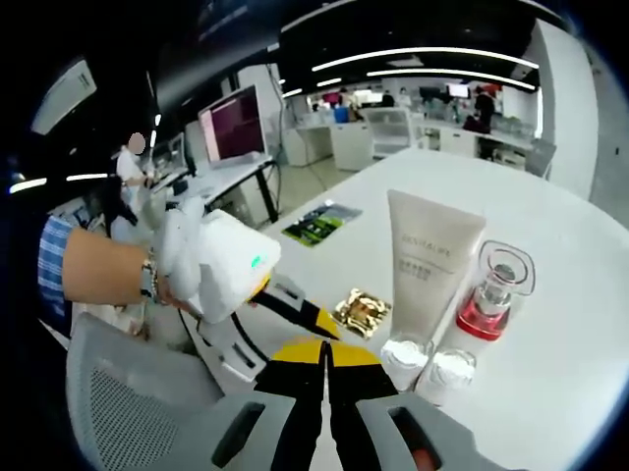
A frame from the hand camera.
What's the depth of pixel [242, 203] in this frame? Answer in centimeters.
187.2 centimeters.

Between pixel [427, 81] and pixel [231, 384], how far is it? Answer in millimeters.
5402 millimeters.

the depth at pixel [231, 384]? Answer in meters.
0.203 meters.

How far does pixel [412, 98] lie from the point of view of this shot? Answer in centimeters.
361.2 centimeters.

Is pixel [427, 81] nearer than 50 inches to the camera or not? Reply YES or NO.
NO.

